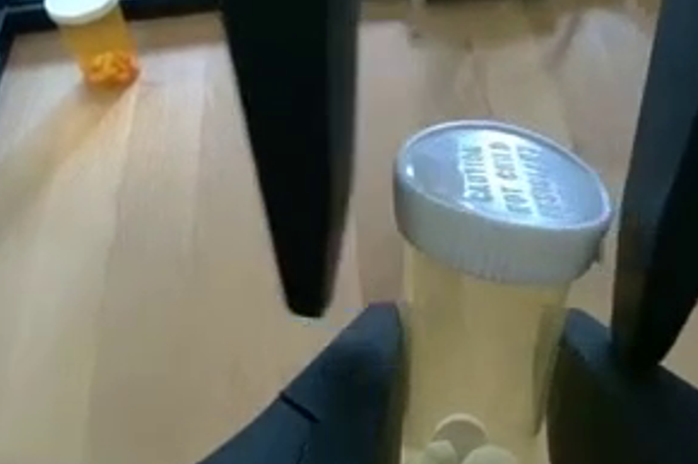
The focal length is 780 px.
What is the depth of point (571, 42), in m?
0.552
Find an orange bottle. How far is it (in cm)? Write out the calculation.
Location: (90, 30)
Edge pixels: (65, 43), (127, 22)
Size in pixels = sqrt((127 - 65)^2 + (43 - 22)^2) = 65 px
Real size: about 4.2 cm
Depth = focal length * real size / size in pixels = 780 * 4.2 / 65 = 50.4 cm
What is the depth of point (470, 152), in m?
0.100
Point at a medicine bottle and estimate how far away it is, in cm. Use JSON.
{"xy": [484, 381], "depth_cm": 9.5}
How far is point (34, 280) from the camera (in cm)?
44.8
